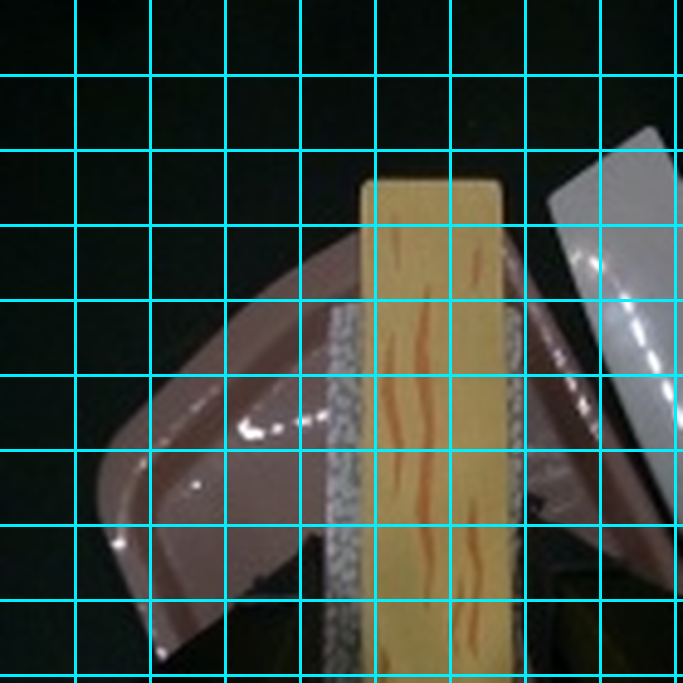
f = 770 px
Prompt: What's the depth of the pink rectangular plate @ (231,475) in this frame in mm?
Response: The pink rectangular plate @ (231,475) sits about 251 mm away.

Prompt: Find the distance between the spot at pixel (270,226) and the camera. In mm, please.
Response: 269 mm from the camera.

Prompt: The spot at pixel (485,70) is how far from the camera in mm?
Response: Roughly 279 mm from the viewpoint.

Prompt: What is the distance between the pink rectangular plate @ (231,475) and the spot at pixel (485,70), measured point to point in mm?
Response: Approximately 140 mm.

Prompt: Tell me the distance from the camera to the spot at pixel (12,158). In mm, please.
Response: It's about 276 mm away.

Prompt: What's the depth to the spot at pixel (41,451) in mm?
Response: 255 mm, roughly.

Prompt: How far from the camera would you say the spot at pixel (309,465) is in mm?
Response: About 251 mm.

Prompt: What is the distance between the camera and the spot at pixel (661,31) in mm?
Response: Roughly 281 mm.

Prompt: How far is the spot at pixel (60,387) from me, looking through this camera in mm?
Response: 259 mm or so.

